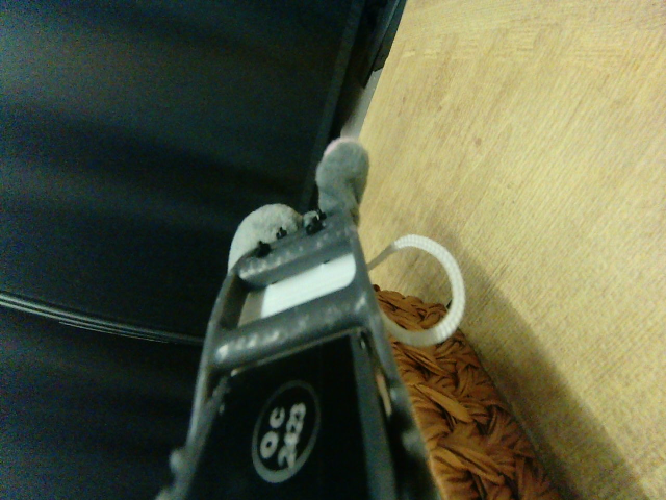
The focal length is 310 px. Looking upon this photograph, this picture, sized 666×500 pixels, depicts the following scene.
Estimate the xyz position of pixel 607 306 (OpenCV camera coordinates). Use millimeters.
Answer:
(129, 37, 136)

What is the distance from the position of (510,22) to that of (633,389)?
0.746ft

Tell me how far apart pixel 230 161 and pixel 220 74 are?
0.397ft

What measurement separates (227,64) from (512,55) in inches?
13.55

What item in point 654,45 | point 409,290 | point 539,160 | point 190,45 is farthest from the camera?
point 190,45

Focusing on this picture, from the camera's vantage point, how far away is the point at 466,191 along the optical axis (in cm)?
23.4

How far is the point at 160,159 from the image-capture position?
454 mm

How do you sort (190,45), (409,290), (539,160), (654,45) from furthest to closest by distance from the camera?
(190,45) → (409,290) → (539,160) → (654,45)

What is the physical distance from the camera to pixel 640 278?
0.409 ft

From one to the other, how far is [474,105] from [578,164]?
0.334 ft

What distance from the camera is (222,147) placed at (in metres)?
0.455

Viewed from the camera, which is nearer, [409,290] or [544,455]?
[544,455]

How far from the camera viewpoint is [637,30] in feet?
0.439

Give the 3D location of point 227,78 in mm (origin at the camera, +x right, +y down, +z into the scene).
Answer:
(-130, -201, 418)

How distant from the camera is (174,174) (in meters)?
0.464

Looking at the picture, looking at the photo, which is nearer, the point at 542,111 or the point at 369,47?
the point at 542,111

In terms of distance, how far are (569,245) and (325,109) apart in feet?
1.212

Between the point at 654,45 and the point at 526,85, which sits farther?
the point at 526,85

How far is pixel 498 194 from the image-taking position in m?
0.204

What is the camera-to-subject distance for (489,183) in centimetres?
21.3

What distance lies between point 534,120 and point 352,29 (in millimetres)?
316

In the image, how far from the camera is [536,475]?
0.138 m

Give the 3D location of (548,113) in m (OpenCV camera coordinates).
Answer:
(0.131, -0.064, 0.176)
